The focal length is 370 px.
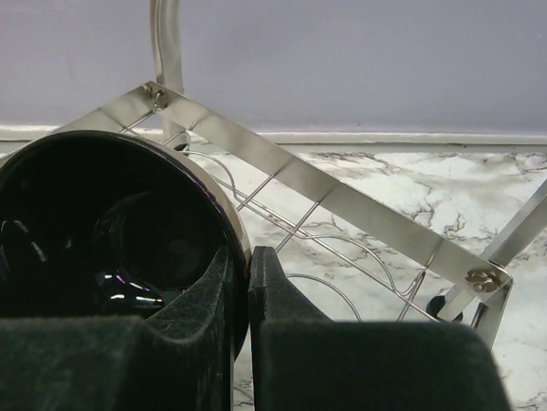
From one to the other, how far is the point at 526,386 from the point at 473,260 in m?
0.103

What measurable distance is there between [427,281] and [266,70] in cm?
22.8

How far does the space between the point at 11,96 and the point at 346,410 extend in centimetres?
41.1

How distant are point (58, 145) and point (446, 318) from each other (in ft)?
0.821

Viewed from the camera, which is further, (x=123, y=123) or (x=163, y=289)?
(x=123, y=123)

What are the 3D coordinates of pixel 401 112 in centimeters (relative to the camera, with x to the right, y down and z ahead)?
(13.5, -9.8, 39.7)

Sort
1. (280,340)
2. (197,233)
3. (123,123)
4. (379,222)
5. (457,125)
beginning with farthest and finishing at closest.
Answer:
(457,125) → (123,123) → (379,222) → (197,233) → (280,340)

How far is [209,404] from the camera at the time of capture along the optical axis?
61mm

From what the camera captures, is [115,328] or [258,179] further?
[258,179]

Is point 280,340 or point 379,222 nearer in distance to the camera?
point 280,340

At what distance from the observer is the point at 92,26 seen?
29.9 centimetres

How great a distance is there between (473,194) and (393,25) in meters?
0.171

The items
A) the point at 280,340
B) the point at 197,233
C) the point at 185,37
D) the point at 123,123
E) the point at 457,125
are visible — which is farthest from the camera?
the point at 457,125

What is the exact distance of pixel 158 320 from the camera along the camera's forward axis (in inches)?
3.03

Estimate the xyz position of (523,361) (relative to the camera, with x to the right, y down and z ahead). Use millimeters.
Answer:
(168, 105, 252)

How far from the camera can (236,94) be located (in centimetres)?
36.1

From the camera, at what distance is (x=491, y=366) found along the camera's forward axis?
33mm

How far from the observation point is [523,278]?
0.297m

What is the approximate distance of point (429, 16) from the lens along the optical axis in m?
0.324

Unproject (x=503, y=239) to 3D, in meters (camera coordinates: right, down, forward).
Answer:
(0.121, 0.018, 0.198)

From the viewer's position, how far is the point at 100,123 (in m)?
0.270

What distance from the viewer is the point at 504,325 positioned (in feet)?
0.879

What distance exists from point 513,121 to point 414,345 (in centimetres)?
47.9
